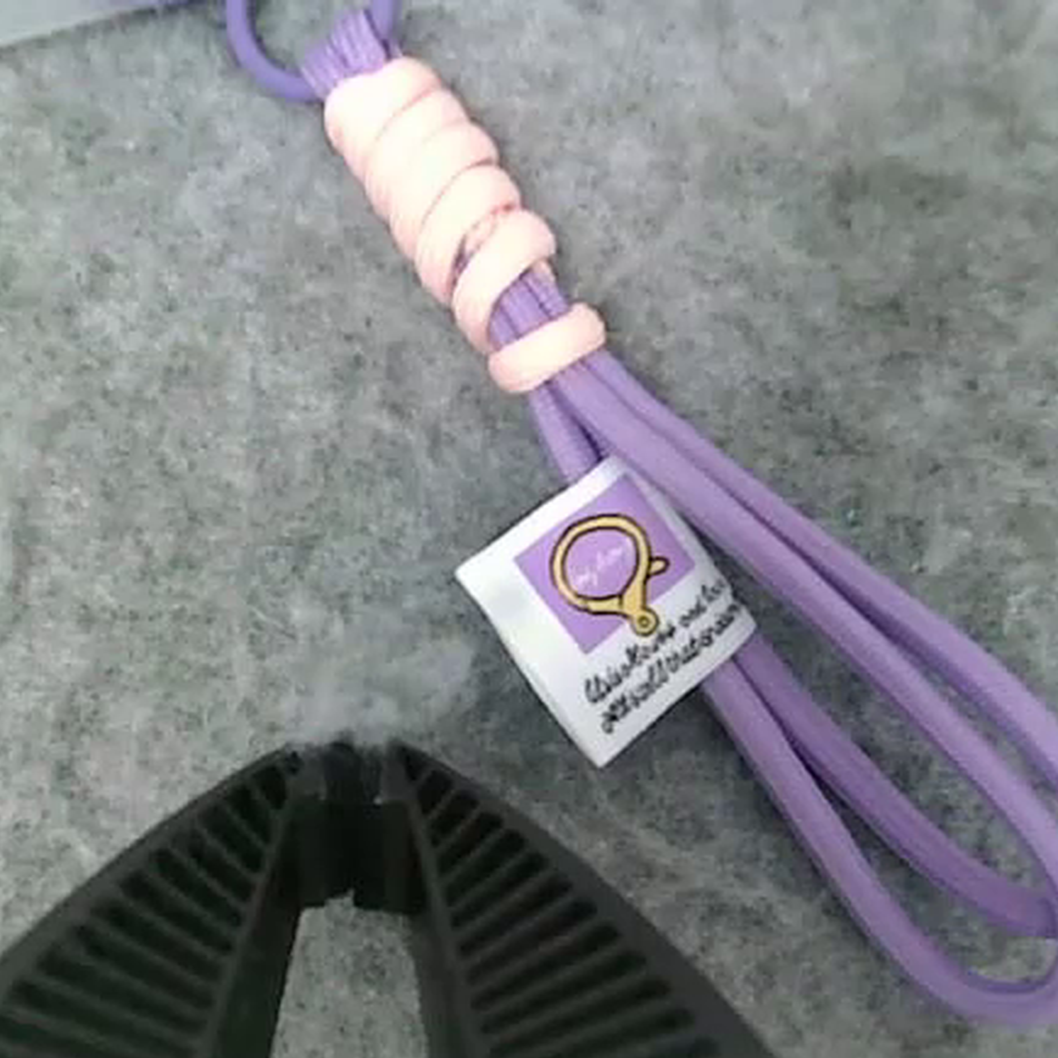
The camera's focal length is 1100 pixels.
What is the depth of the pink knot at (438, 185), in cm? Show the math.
Real size ≈ 4.6 cm
Opposite edges: (367, 76), (559, 369)
Size in pixels = √((559 - 367)² + (369 - 76)²) = 350 px
Depth = focal length · real size / size in pixels = 1100 · 4.6 / 350 = 14.5 cm
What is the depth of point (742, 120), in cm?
14.8
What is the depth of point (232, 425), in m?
0.140
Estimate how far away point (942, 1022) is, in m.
0.133
